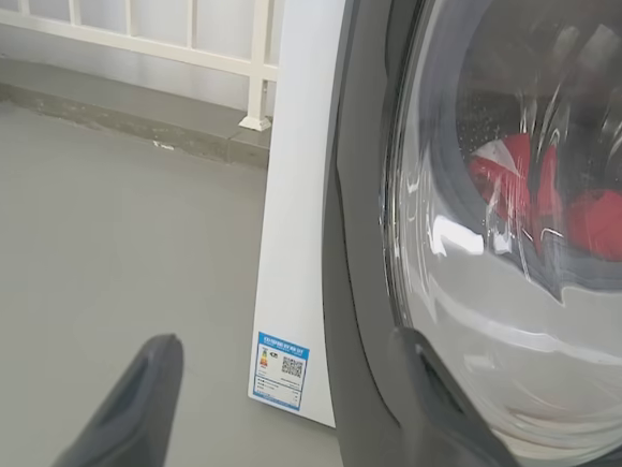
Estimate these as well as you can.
Give me the depth of point (x=376, y=67). Round it. Tell me briefly.
Answer:
Approximately 15 inches.
Find the distance between point (x=262, y=375) and point (x=297, y=131). Round it. Tell me briefly.
Answer:
approx 12 inches
camera to point (x=253, y=362) distance pls
Round it. Answer in a sentence.
Answer:
I'd estimate 24 inches.
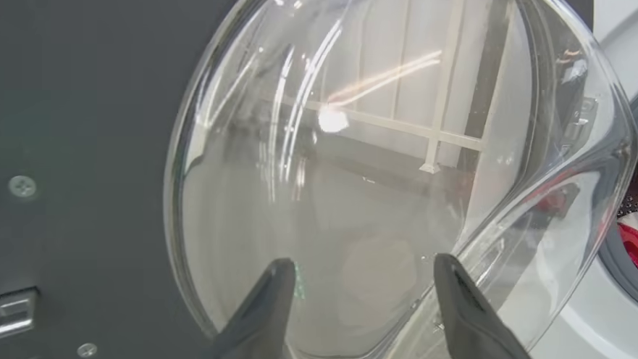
Give me the depth of point (x=26, y=291). Round it. Tell me briefly.
Answer:
Approximately 6 inches.
Find the distance between point (x=19, y=119) and point (x=92, y=83). Round it. Tell me briefly.
Answer:
approx 1 inch
camera to point (x=14, y=4) distance pls
Round it. Answer in a sentence.
Answer:
I'd estimate 5 inches.
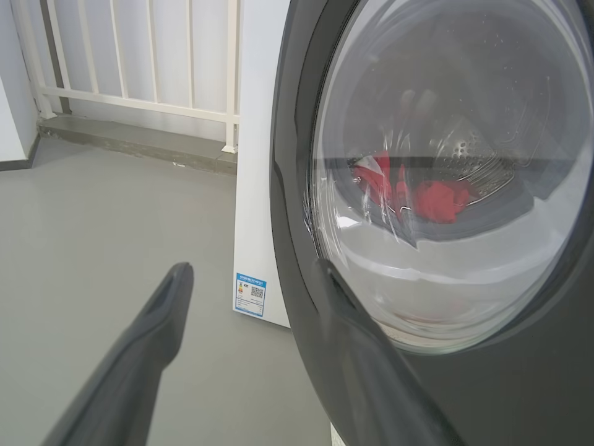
Give me the depth of point (x=163, y=48). Round it. Tell me briefly.
Answer:
Approximately 42 inches.
Find the distance between point (x=163, y=48) and point (x=62, y=248). Round it. Tell me briefly.
Answer:
approx 32 inches
camera to point (x=43, y=97) distance pls
Round it. Answer in a sentence.
Answer:
I'd estimate 49 inches.
